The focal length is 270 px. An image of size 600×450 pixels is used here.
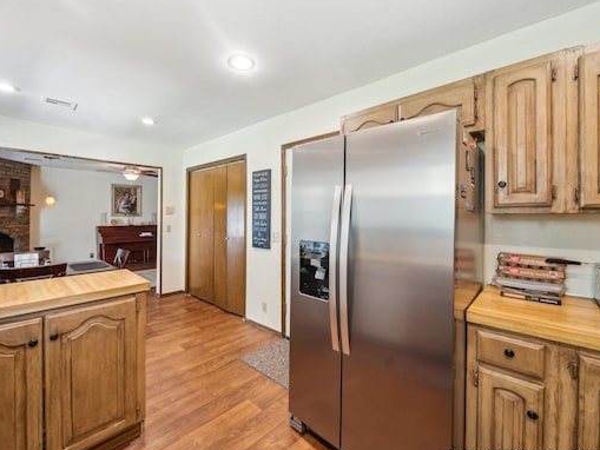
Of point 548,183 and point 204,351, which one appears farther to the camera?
point 204,351

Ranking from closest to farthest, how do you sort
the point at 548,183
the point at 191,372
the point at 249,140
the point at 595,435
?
1. the point at 595,435
2. the point at 548,183
3. the point at 191,372
4. the point at 249,140

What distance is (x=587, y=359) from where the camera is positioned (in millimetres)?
1087

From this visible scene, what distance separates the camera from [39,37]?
1642 mm

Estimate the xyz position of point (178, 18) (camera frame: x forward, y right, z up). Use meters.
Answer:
(1.49, -0.69, 1.18)

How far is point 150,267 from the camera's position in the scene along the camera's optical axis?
7011 mm

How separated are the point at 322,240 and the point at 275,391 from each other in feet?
4.56

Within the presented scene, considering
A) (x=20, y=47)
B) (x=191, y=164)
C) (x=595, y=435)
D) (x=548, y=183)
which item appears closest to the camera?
(x=595, y=435)

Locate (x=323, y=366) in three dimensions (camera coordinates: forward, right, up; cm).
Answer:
(161, 13, -82)

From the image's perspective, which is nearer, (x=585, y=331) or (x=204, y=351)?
(x=585, y=331)

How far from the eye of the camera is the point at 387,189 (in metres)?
1.33

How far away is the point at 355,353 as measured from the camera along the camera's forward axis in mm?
1457

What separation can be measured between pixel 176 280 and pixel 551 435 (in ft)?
15.3

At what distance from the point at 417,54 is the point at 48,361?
2.81 metres

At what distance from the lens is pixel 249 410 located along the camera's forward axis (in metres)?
1.97

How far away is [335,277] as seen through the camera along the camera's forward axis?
1.47 m

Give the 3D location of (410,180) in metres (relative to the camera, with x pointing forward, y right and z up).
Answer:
(1.27, 0.51, 0.21)

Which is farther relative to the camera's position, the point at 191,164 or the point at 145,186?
the point at 145,186

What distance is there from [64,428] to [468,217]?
229 centimetres

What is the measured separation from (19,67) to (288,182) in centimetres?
237

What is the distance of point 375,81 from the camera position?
225 centimetres

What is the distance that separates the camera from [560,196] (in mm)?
1379

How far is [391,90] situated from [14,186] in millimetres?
7242
